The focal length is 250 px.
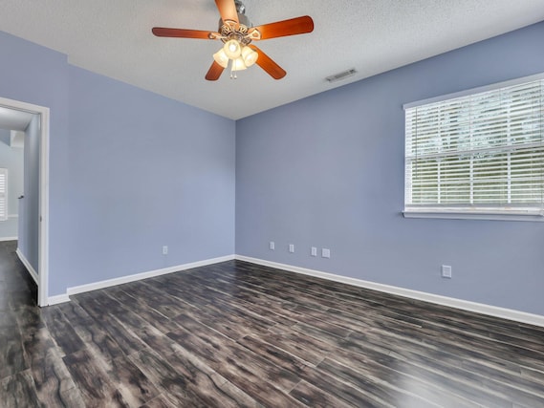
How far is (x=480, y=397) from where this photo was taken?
1548 millimetres

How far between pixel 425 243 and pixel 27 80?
475 centimetres

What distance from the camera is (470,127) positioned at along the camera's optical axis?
2.80 metres

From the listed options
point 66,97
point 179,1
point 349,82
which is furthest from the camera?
point 349,82

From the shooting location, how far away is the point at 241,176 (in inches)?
198

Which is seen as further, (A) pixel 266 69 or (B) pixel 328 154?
(B) pixel 328 154

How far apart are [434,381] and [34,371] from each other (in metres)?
2.65

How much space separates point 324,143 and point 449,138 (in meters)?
1.55

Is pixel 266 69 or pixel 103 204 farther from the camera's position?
pixel 103 204

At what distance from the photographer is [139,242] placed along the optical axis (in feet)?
12.0

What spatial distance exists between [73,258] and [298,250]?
10.3ft

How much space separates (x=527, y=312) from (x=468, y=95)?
224 cm

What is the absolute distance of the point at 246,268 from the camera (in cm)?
434

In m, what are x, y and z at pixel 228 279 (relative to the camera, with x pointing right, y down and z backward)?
(-0.66, 1.13, -3.74)

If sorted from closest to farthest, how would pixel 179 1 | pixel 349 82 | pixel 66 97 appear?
1. pixel 179 1
2. pixel 66 97
3. pixel 349 82

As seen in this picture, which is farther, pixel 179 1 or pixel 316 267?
pixel 316 267

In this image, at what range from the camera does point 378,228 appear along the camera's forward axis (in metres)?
3.40

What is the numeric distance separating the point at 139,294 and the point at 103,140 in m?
2.08

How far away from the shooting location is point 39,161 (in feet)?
8.88

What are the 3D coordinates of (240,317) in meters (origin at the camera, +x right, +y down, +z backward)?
(-0.32, 1.15, -2.52)

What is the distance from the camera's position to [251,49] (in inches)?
81.9

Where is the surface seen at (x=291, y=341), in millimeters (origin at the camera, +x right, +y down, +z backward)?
(153, 1147, -2102)

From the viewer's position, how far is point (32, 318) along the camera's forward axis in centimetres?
235
